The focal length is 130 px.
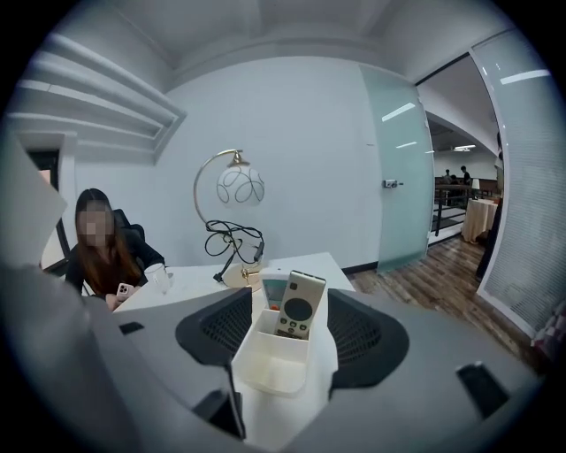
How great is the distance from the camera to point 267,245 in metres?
1.285

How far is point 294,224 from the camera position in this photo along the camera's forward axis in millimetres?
1233

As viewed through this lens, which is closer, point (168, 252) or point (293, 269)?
point (293, 269)

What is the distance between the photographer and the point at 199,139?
1.028m

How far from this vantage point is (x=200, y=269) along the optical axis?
512mm

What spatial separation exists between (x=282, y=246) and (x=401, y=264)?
1.534 metres

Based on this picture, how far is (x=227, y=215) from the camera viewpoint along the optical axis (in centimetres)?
121.2

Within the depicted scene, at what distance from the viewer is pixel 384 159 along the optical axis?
107.7 centimetres

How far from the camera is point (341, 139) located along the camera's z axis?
1.042 metres

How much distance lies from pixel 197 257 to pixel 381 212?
2045 mm

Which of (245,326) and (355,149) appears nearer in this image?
(245,326)

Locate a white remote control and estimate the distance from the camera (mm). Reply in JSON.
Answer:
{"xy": [297, 306], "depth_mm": 144}

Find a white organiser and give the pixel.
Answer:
(270, 361)

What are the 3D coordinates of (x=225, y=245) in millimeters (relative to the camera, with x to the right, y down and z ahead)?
(-618, 205, 1288)

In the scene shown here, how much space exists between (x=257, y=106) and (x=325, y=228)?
51.50 inches

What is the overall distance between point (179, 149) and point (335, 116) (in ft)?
5.118

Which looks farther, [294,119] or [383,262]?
[383,262]

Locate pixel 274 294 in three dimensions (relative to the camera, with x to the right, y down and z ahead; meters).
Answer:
(-0.017, 0.095, 0.173)

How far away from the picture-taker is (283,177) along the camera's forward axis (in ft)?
3.696
